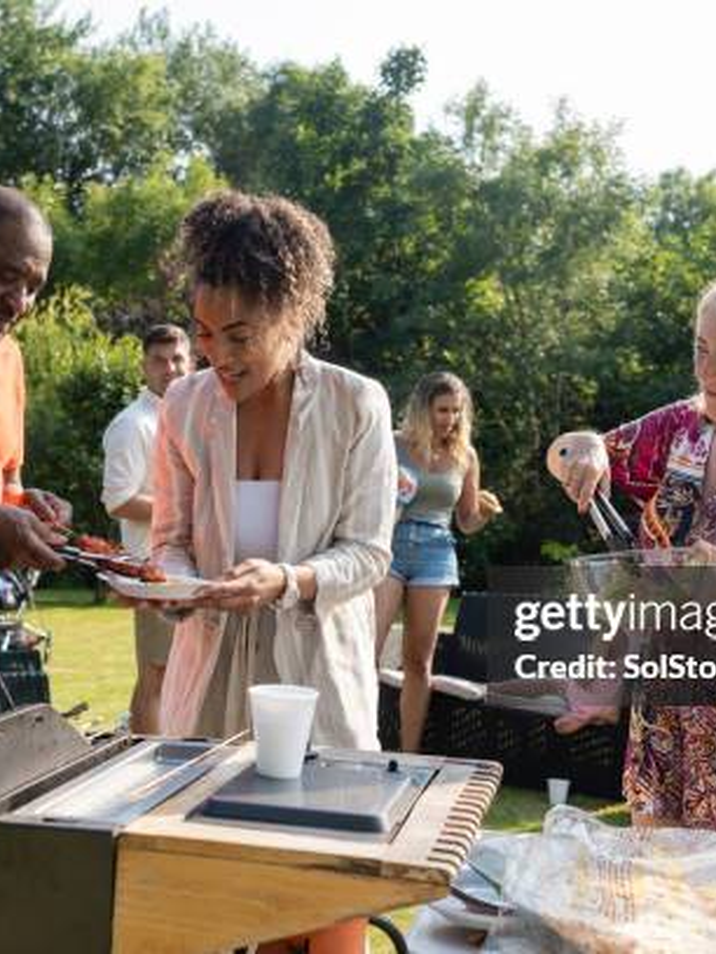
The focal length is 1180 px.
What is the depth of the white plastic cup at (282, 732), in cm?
148.8
